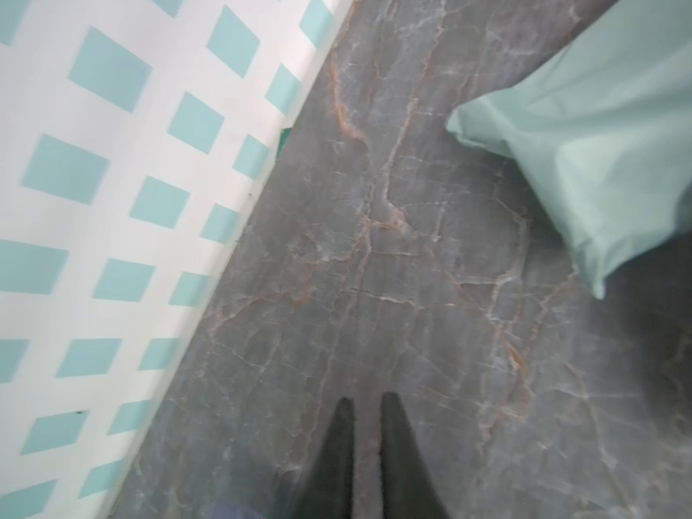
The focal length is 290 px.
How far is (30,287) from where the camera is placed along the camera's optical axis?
0.192 m

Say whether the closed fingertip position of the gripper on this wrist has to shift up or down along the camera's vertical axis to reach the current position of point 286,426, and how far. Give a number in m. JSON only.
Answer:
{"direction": "down", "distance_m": 0.041}

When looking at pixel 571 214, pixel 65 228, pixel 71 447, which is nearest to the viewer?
pixel 571 214

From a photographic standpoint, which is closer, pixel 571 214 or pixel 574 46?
pixel 571 214

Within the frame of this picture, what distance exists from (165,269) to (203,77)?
0.458 ft

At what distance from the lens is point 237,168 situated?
0.250 m

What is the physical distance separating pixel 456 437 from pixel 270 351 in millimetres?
114

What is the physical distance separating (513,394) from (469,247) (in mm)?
61

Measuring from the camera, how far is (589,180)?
8.2 cm

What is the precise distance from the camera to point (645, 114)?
0.079 metres

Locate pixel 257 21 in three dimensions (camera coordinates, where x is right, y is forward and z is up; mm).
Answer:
(-64, 215, 165)

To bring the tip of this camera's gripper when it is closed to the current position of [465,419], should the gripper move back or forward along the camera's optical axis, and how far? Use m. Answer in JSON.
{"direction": "forward", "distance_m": 0.026}

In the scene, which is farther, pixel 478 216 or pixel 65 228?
pixel 65 228

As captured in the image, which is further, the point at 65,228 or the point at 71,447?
the point at 71,447

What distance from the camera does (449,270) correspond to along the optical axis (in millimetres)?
137

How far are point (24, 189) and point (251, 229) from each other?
12.0 cm

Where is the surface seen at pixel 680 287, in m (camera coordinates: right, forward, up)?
(0.117, 0.094, -0.009)

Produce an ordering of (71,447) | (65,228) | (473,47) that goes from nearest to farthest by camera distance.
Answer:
(473,47)
(65,228)
(71,447)

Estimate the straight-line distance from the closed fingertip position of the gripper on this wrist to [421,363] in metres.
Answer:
0.050

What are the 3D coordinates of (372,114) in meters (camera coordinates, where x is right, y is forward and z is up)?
(0.017, 0.179, 0.085)

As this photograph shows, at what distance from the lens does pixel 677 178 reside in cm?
7.8

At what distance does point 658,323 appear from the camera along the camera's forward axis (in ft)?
0.312

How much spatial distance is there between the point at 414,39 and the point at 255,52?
124 mm

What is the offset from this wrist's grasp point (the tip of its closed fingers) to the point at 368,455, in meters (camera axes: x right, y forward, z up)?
(0.005, 0.046, -0.040)

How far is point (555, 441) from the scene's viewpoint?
0.345 ft

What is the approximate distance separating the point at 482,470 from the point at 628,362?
67 mm

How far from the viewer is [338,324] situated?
164mm
